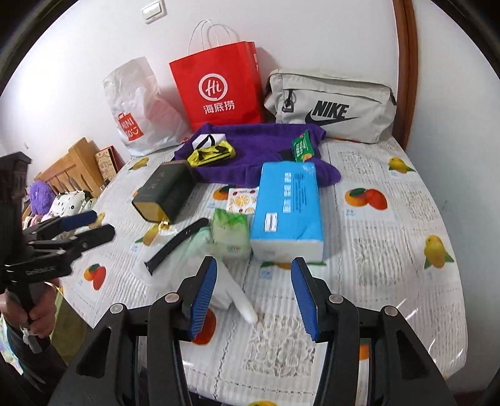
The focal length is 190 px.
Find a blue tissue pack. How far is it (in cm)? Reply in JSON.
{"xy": [287, 206], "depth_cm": 24.2}
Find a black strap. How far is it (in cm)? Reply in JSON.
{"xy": [175, 244], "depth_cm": 29.1}
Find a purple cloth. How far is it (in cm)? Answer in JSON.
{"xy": [259, 153], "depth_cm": 43.7}
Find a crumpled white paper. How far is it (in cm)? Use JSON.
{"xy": [231, 294], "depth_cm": 21.8}
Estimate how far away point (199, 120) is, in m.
0.54
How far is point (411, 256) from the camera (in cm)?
21.3
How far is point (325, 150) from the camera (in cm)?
41.8
